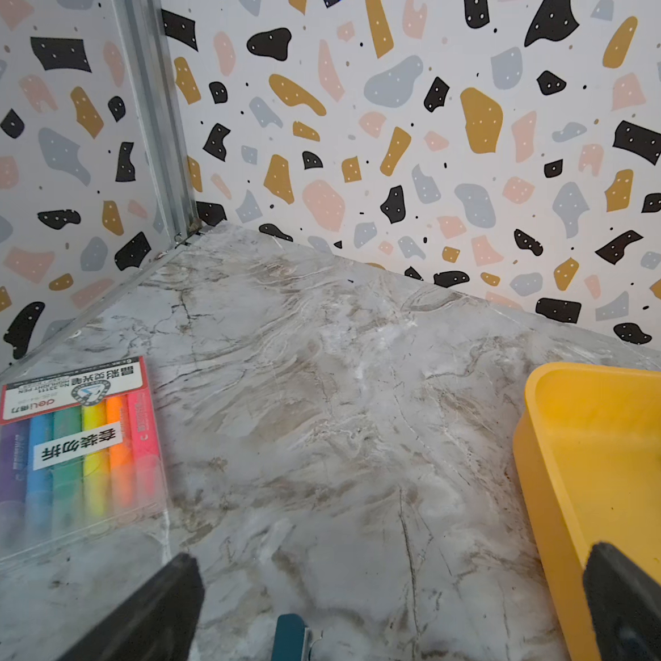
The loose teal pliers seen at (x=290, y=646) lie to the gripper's left.
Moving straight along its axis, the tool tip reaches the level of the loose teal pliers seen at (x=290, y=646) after 50 mm.
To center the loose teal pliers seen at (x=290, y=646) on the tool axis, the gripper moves 49 mm to the left and 127 mm down.
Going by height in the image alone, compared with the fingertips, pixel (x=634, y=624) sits lower.
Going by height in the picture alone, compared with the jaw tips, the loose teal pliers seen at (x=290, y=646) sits lower.
